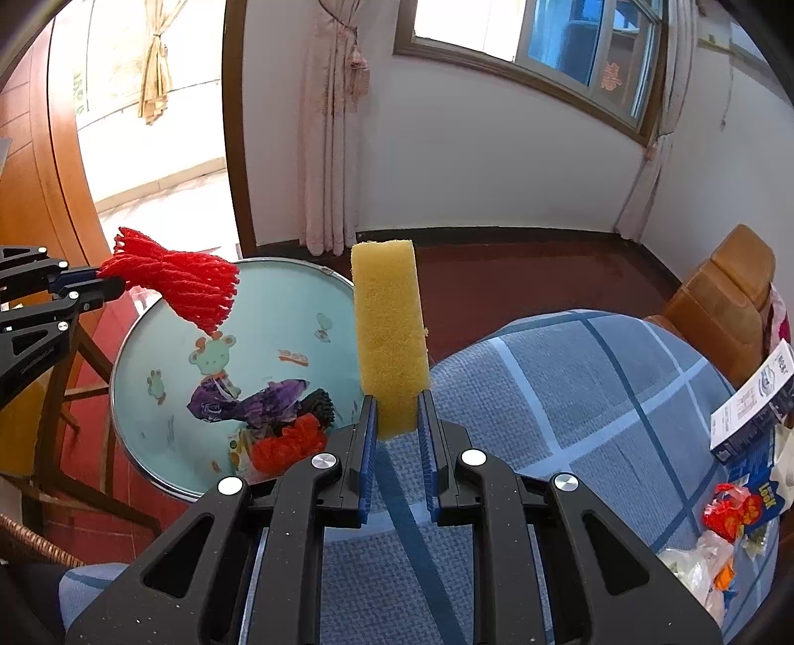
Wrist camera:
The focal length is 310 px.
Q1. Keeping the purple wrapper visible while masking the upright yellow sponge, from which side of the image should a card slide in: left or right?
A1. right

Q2. Counting pixel columns from the left edge, does the purple wrapper sit in a higher-numbered column than the upright yellow sponge?
A2. no

Q3. If this were one lens of a stereo pair, which would show the larger disparity between left and right images: the upright yellow sponge or the purple wrapper?
A3. the upright yellow sponge

Q4. First claim: the upright yellow sponge is nearer the camera than the purple wrapper. Second claim: the purple wrapper is nearer the camera than the upright yellow sponge. Which is true, the first claim or the second claim?
A4. the first claim

